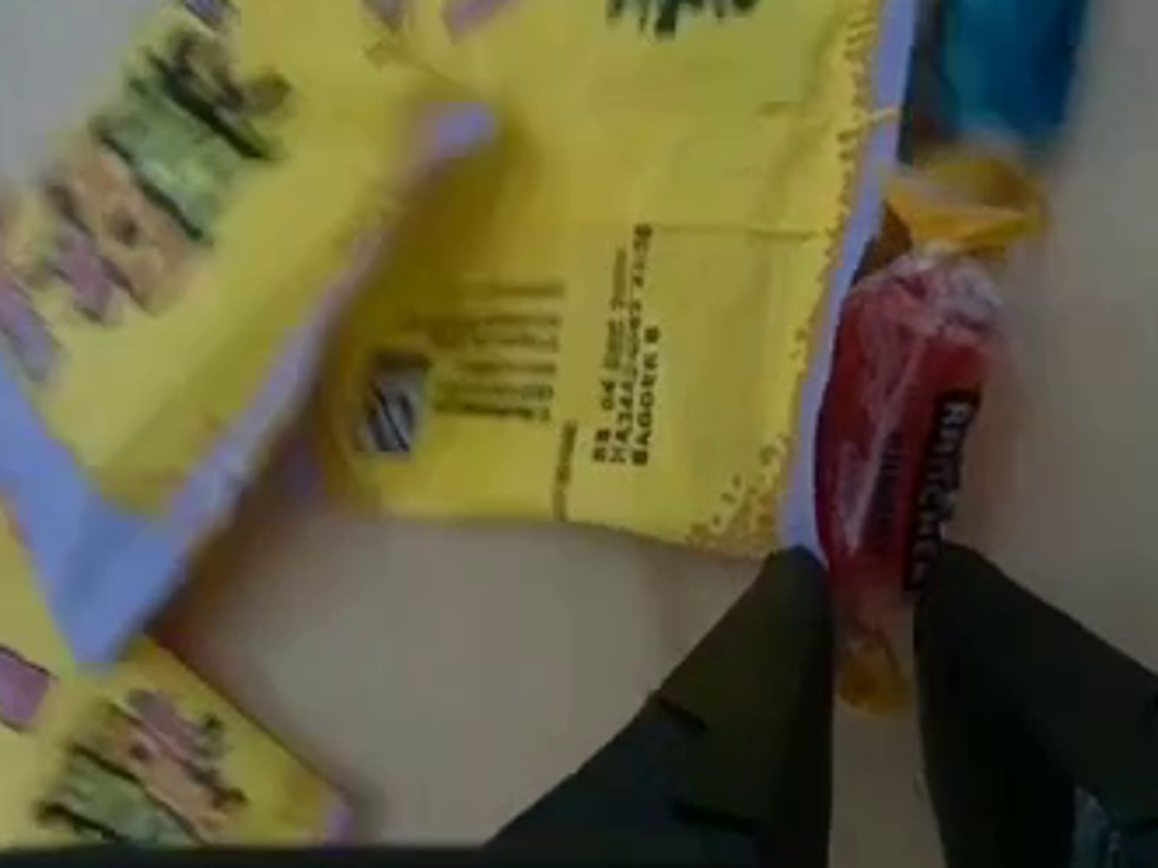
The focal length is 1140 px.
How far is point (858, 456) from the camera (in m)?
0.104
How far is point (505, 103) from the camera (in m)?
0.128
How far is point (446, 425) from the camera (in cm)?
12.5
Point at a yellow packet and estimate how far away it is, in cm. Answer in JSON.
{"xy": [166, 267], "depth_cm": 13.5}
